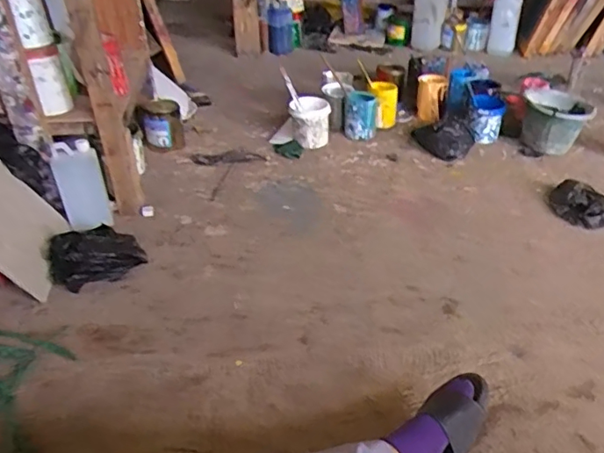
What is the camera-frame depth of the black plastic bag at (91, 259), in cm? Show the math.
Edge pixels: (51, 275), (142, 247)
True span parallel to the image plane ≈ 21.2 cm
Apparent span = √((142 - 51)² + (275 - 247)²) = 95 px
Focal length ≈ 550 px
Depth = focal length · true span / apparent span = 550 · 21.2 / 95 = 122.7 cm
